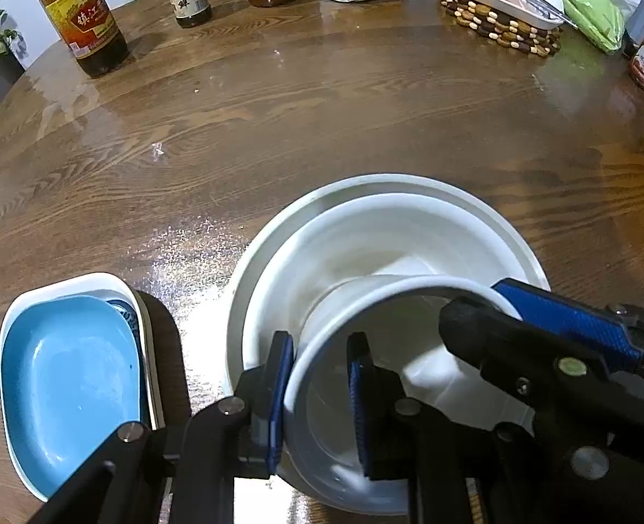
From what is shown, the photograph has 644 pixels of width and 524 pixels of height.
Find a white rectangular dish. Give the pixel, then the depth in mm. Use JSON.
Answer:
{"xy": [144, 316], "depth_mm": 162}

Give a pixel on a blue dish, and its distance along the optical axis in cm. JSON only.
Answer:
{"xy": [67, 382], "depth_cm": 16.0}

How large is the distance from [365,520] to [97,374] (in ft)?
0.584

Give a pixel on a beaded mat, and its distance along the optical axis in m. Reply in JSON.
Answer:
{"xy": [503, 19], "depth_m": 0.253}

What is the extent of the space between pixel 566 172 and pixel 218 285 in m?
0.272

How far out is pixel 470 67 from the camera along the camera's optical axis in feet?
0.835

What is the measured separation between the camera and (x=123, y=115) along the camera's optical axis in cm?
25.5

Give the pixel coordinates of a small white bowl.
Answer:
(323, 424)

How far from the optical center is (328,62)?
0.259m

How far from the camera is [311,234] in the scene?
0.124 metres

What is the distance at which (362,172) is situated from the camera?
21.4cm

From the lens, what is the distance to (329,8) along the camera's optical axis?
30.0cm

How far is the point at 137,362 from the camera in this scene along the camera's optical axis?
144 mm

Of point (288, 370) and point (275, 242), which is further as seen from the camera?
point (275, 242)

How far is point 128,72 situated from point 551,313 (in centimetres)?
41.4

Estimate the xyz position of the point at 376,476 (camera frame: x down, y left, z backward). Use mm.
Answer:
(50, -13, -65)

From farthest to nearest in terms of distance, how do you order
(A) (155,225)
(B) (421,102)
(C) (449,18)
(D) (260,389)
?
(C) (449,18), (B) (421,102), (A) (155,225), (D) (260,389)

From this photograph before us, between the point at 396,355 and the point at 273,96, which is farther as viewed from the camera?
the point at 273,96

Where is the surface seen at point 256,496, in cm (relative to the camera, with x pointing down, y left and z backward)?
(12.9, 3.6, -14.9)

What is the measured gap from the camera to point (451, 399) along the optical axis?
114mm

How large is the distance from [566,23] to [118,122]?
2.023 feet
